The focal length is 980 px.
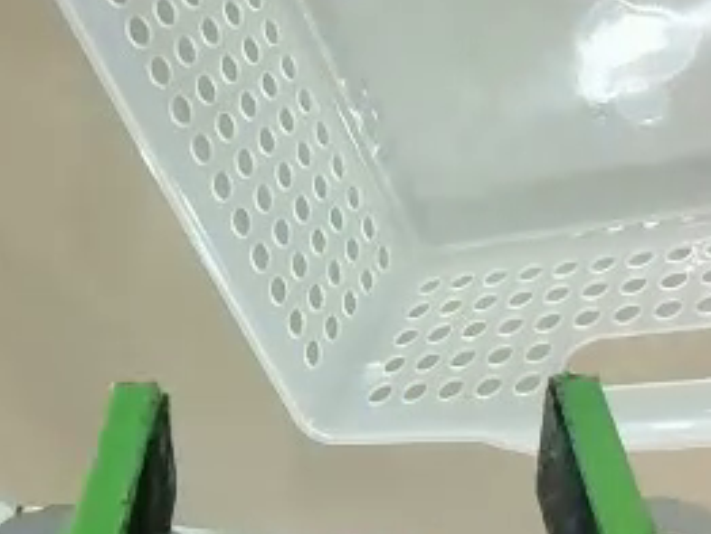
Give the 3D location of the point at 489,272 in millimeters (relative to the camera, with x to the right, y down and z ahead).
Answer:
(44, 2, 316)

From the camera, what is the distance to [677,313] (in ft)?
0.855

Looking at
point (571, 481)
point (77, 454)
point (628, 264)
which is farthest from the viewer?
point (77, 454)

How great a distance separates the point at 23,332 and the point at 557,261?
286 mm

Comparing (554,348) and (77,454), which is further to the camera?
(77,454)

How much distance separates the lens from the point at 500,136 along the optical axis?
29.7 centimetres

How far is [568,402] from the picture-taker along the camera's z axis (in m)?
0.134

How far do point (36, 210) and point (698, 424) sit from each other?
0.292 meters

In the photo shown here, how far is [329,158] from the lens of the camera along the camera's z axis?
0.302 metres

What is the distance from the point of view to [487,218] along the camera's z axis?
1.041 feet

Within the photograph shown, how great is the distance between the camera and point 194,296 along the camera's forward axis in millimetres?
400

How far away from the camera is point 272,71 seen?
28.3cm

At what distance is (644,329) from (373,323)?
88 millimetres

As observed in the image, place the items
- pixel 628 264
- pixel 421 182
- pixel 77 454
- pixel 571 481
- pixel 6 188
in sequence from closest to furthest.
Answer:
pixel 571 481, pixel 628 264, pixel 421 182, pixel 6 188, pixel 77 454

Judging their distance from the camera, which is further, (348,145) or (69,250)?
(69,250)

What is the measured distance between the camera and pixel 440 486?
0.415 metres

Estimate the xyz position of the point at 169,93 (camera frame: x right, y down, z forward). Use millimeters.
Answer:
(-49, -45, 251)

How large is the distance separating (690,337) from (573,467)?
144 millimetres

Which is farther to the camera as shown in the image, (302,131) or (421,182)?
(421,182)

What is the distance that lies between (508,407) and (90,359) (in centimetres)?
25.8

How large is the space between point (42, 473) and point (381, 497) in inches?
9.18

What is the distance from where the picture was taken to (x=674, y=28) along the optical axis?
0.253m

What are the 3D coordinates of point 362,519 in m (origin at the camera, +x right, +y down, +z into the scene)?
(0.004, 0.119, 0.451)
